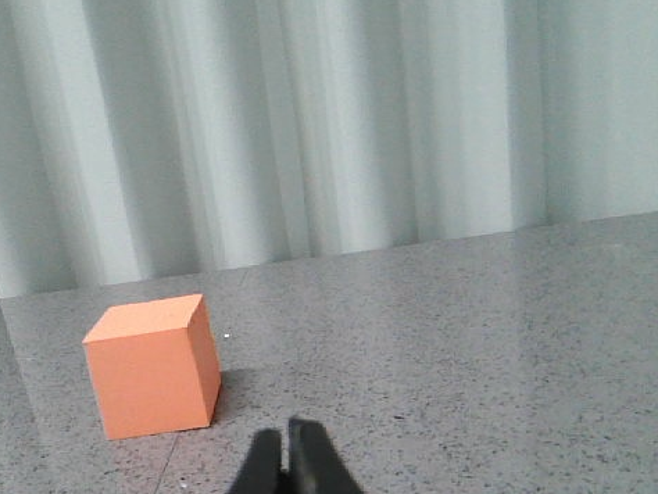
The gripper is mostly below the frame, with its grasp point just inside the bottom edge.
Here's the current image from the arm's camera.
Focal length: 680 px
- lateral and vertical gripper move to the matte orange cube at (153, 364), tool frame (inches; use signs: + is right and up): (-2.9, -4.0)
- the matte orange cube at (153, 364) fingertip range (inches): 10.8
